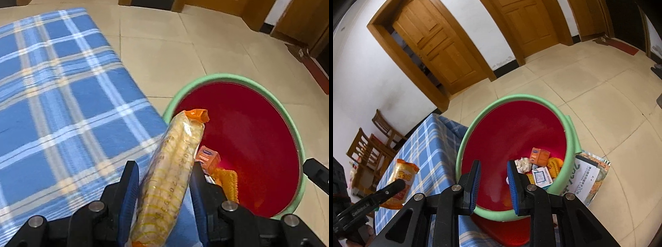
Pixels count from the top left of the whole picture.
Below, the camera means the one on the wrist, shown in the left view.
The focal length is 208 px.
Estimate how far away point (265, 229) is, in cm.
6.5
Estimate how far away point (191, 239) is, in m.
0.151
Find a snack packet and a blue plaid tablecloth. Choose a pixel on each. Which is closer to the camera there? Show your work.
Snack packet: at (168, 184), depth ≈ 10.2 cm
Blue plaid tablecloth: at (0, 110), depth ≈ 17.1 cm
Depths: 10.2 < 17.1
Closer to the camera: snack packet
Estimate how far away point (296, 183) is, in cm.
26.1
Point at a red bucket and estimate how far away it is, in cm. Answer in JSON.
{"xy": [255, 134], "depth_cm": 38.9}
